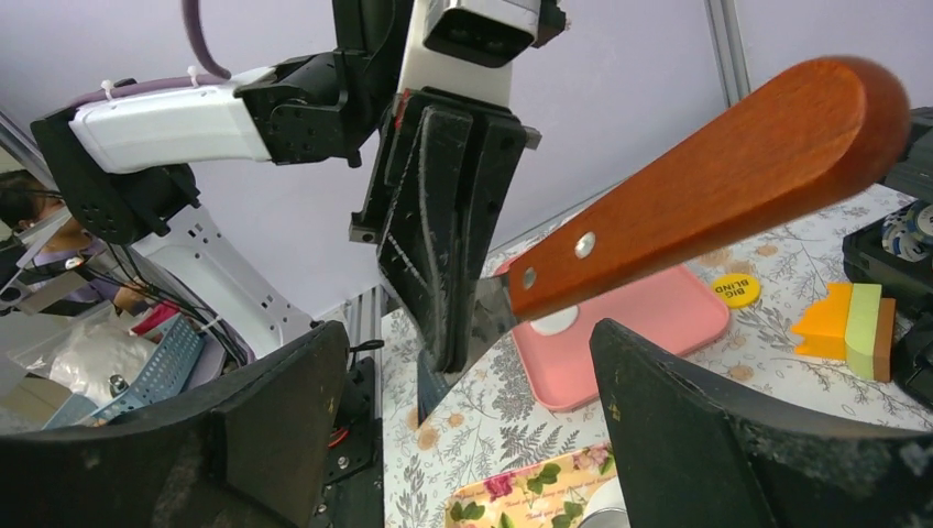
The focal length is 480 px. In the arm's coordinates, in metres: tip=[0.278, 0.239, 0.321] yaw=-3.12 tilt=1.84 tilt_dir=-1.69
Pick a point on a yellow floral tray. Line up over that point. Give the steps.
Yellow floral tray: at (536, 495)
Spot straight below the gripper: below the image
Gap right in the image: about -0.090 m
Gap up in the image: about 0.139 m
Image right, in the arm's axes = (cos(yaw), sin(yaw)) = (cos(-3.12), sin(-3.12)) = (-1.000, -0.022)
Image up, in the arm's axes = (-sin(yaw), cos(yaw)) = (0.022, -1.000)
Move = gap right * image right + gap up * image up = -0.090 * (-1.000, -0.022) + 0.139 * (0.022, -1.000) = (0.093, -0.137) m
Goal = tip + move = (0.278, 0.239) + (0.093, -0.137) = (0.371, 0.102) m
Length of the move = sqrt(0.093^2 + (-0.137)^2) = 0.166 m
Lined up already (within 0.02 m)? 0.166 >= 0.02, so no
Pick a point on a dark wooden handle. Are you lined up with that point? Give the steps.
Dark wooden handle: at (801, 145)
Spot straight below the gripper: below the image
Gap right in the image: about 0.082 m
Gap up in the image: about -0.039 m (as if seen from straight overhead; perspective puts the point's pixel above the landing spot)
Image right, in the arm's axes = (cos(yaw), sin(yaw)) = (cos(-3.12), sin(-3.12)) = (-1.000, -0.022)
Image up, in the arm's axes = (-sin(yaw), cos(yaw)) = (0.022, -1.000)
Move = gap right * image right + gap up * image up = 0.082 * (-1.000, -0.022) + (-0.039) * (0.022, -1.000) = (-0.083, 0.037) m
Goal = tip + move = (0.278, 0.239) + (-0.083, 0.037) = (0.195, 0.276) m
Length of the move = sqrt((-0.083)^2 + 0.037^2) = 0.091 m
Lined up (within 0.02 m)? 0.091 >= 0.02, so no
